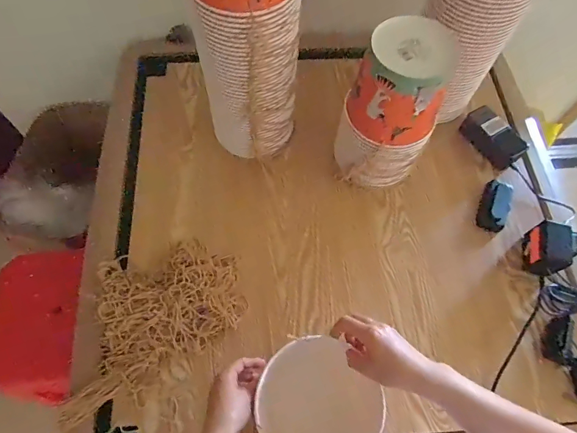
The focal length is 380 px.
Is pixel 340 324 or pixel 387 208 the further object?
pixel 387 208

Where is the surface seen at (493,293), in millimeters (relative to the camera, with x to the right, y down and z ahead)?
(367, 139, 677)

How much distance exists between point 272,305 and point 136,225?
0.979ft

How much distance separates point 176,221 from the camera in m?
0.709

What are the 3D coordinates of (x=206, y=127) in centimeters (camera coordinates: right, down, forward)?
(-17.3, -18.5, 80.1)

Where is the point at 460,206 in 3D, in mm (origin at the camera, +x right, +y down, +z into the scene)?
(337, -19, 751)

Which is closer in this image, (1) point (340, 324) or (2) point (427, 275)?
(1) point (340, 324)

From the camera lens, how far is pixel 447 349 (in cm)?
62.9

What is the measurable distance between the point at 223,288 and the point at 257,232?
0.435 ft

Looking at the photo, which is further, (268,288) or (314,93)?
(314,93)

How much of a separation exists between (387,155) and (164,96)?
0.503 meters

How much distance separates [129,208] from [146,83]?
0.317 metres

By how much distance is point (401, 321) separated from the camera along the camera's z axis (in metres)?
0.648

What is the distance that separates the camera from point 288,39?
0.580 m

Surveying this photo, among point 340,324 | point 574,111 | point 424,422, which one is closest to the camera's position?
point 340,324

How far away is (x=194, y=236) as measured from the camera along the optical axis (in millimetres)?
686

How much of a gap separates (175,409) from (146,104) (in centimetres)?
62.1

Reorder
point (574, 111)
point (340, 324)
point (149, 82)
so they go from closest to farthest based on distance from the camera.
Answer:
1. point (340, 324)
2. point (149, 82)
3. point (574, 111)

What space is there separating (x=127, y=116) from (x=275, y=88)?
1.253 ft

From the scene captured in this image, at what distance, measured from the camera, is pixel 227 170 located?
759 millimetres

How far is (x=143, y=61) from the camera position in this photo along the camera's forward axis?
85.5 centimetres

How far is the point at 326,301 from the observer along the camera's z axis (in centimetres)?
65.8

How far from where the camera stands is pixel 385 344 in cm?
44.5
